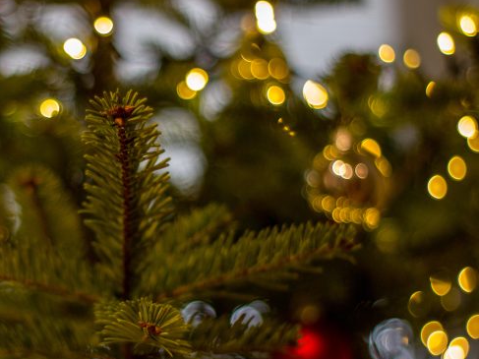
Measured end to end, the evergreen sprig @ column 123, row 186 is approximately 0.114 meters.
Of the pine branch @ column 250, row 259 and the out-of-focus ornament @ column 349, row 180, the more remote from the camera is the out-of-focus ornament.
The estimated width of the evergreen sprig @ column 123, row 186 is 0.046 meters.
In reality, the out-of-focus ornament @ column 349, row 180 is 0.070 meters wide.
From the lens, the evergreen sprig @ column 123, row 186 is about 0.563 meters away.
